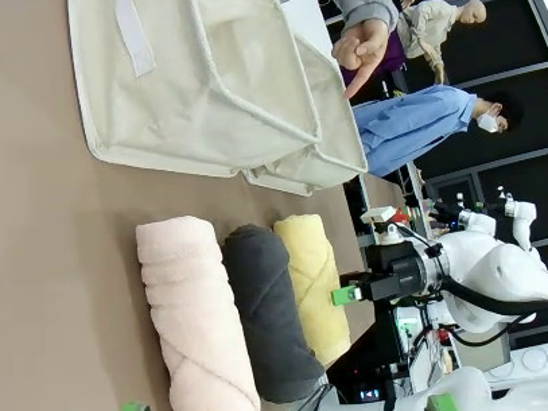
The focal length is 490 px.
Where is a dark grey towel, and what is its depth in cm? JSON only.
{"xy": [287, 369], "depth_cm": 53.9}
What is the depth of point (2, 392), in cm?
27.2
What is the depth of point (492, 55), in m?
3.656
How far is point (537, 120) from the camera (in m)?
3.658
